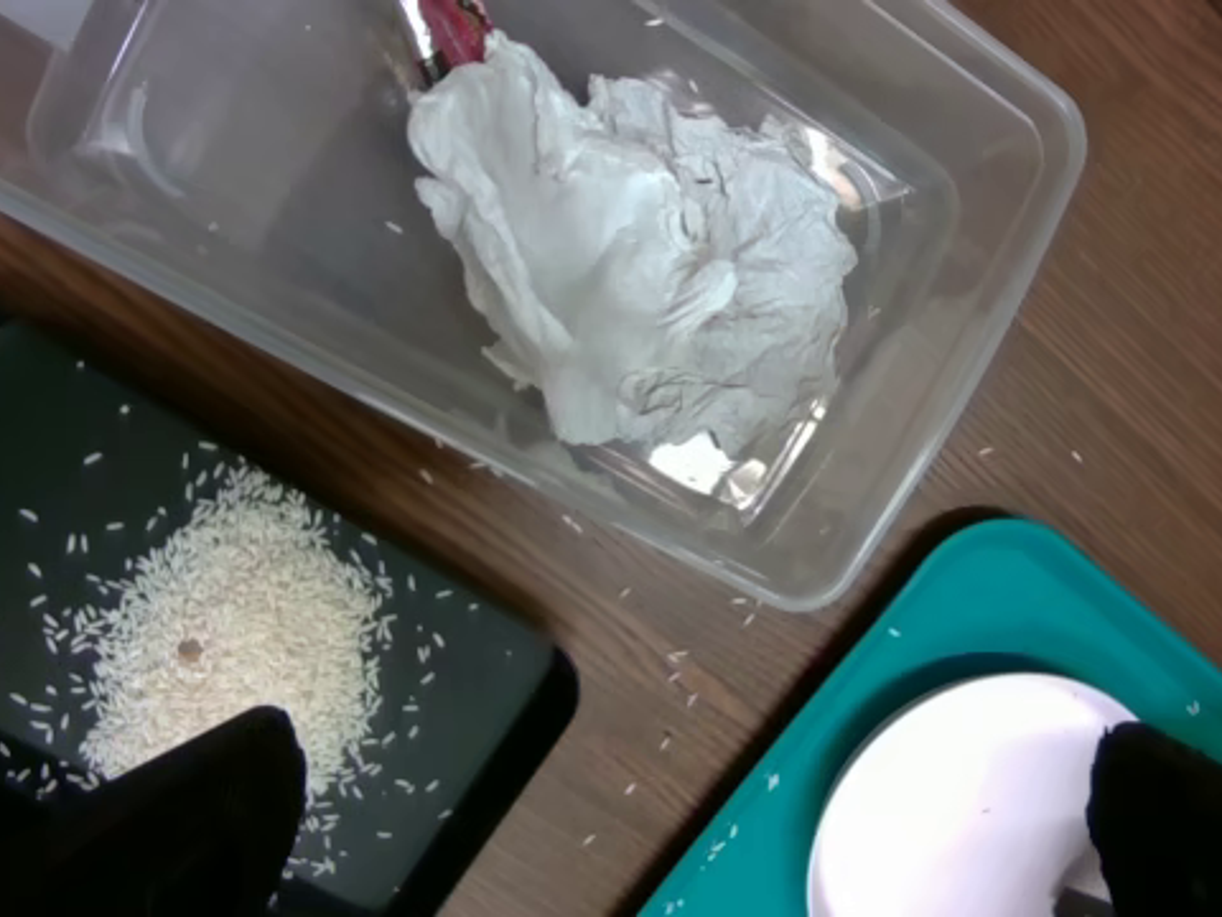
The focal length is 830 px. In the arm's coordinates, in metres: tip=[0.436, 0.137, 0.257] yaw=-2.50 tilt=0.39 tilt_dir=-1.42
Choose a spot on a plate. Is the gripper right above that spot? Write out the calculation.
Plate: pixel (955, 816)
Going straight down, the gripper lands at: (591, 493)
Gap right in the picture ≈ 0.177 m
Gap up in the picture ≈ -0.171 m
Picture right, in the arm's axes = (cos(yaw), sin(yaw)) = (cos(-2.50), sin(-2.50)) = (-0.801, -0.598)
Picture up, in the arm's axes = (-sin(yaw), cos(yaw)) = (0.598, -0.801)
Move = gap right × picture right + gap up × picture up = 0.177 × (-0.801, -0.598) + (-0.171) × (0.598, -0.801) = (-0.244, 0.031) m
Target = tip + move = (0.436, 0.137) + (-0.244, 0.031) = (0.192, 0.168) m
Distance to move = √((-0.244)² + 0.031²) = 0.246 m
Lined up (within 0.02 m)? 0.246 ≥ 0.02, so no
